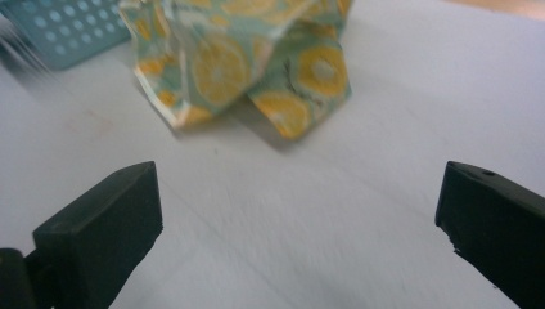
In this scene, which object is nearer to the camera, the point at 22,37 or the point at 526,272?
the point at 526,272

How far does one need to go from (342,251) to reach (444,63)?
0.221m

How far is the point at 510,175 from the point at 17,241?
343 mm

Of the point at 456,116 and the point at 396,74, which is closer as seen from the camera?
the point at 456,116

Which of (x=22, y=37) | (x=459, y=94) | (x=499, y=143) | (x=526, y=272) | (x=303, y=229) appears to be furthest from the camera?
(x=22, y=37)

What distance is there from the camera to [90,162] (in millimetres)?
229

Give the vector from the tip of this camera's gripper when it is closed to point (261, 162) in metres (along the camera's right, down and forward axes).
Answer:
(-0.017, 0.000, 0.100)

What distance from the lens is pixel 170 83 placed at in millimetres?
279

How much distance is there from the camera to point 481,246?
0.239ft

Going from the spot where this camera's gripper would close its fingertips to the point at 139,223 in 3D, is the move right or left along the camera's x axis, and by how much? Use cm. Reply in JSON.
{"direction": "left", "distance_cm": 4.5}

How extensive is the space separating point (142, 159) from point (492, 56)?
34.5 centimetres

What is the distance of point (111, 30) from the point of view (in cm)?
33.5

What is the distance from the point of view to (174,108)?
255 millimetres

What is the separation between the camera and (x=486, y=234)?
0.234ft

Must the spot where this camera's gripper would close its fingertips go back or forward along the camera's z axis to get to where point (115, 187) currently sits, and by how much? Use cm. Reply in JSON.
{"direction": "back", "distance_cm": 4.0}

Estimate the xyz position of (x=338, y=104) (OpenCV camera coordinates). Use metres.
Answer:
(0.058, -0.043, 0.245)

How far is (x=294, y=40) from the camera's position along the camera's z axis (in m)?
0.240

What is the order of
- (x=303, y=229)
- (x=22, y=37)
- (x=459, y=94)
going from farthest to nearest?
1. (x=22, y=37)
2. (x=459, y=94)
3. (x=303, y=229)

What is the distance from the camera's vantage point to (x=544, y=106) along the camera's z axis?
23.2cm

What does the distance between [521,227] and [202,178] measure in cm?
18.1

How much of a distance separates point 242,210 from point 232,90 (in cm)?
8.8

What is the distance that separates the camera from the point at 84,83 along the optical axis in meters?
0.303

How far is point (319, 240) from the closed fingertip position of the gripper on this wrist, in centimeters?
8.0

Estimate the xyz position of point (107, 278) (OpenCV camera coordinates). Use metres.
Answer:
(-0.038, 0.029, 0.064)

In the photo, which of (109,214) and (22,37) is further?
(22,37)

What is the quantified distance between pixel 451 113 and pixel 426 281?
0.474 ft

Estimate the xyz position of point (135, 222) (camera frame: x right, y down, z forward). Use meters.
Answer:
(-0.037, 0.018, 0.075)
